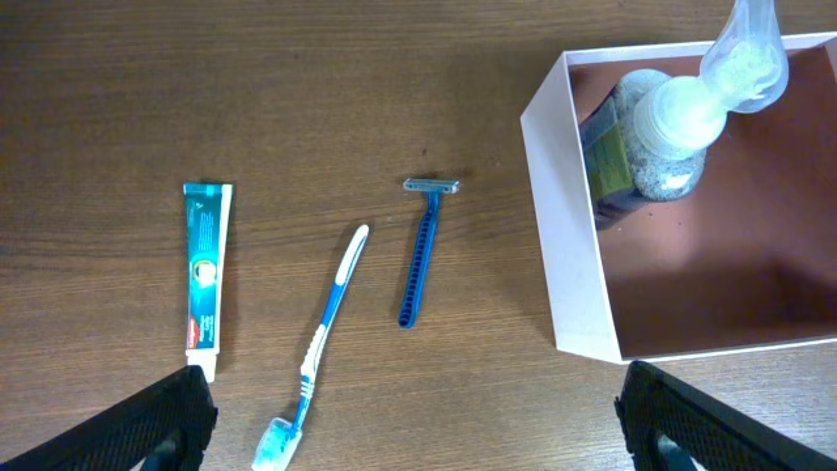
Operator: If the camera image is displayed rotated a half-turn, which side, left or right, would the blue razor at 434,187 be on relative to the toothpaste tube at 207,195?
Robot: Left
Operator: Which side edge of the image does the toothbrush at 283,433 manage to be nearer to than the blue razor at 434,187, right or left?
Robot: Left
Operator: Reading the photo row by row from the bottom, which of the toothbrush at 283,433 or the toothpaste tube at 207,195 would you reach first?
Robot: The toothbrush
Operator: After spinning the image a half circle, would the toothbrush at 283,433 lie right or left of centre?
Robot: Right
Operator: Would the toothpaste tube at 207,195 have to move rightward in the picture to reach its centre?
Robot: Yes
